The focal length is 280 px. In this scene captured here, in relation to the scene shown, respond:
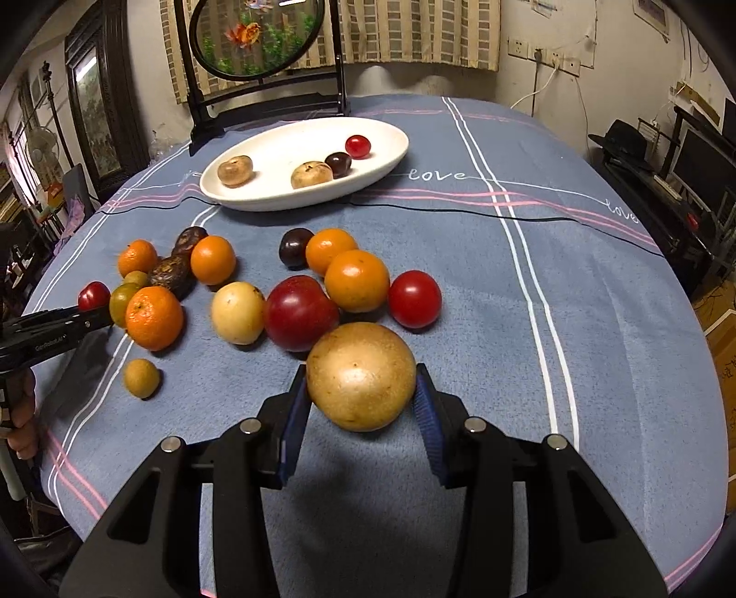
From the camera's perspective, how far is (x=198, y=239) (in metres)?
0.222

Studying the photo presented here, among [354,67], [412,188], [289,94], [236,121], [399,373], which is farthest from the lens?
[289,94]

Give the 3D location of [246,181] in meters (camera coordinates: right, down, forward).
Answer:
(-0.147, -0.149, 0.312)

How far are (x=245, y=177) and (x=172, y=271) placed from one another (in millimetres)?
170

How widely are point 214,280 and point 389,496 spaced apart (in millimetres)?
186

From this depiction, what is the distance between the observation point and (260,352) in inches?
6.42

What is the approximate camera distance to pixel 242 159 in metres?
0.293

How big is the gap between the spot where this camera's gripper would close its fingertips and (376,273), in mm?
57

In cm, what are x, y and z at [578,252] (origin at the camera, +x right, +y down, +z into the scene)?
(18.6, -4.1, 19.1)

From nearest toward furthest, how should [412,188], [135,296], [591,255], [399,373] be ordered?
1. [399,373]
2. [135,296]
3. [591,255]
4. [412,188]

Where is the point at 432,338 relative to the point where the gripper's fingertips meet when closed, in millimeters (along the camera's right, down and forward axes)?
(39, -14, 32)

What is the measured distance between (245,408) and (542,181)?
36.5cm

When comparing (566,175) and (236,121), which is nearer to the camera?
(566,175)

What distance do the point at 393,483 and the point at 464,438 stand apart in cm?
6.2

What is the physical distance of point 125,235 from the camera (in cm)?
28.5

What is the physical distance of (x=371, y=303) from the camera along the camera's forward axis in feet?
0.508

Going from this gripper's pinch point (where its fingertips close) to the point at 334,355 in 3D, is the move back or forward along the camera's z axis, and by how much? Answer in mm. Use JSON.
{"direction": "back", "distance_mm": 24}

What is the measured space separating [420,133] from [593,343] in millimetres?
377

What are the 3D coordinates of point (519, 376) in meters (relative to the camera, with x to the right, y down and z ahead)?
(0.088, 0.043, 0.139)

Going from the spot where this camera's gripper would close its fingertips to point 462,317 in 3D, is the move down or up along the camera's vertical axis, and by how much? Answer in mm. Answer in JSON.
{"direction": "up", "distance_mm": 26}

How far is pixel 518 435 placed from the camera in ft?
0.383

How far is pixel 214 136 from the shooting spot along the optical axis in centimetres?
53.5

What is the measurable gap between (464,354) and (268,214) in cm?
22.3

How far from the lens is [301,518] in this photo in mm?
100

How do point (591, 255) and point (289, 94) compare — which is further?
point (289, 94)

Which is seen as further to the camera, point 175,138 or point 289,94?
point 175,138

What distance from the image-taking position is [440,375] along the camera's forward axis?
0.146 m
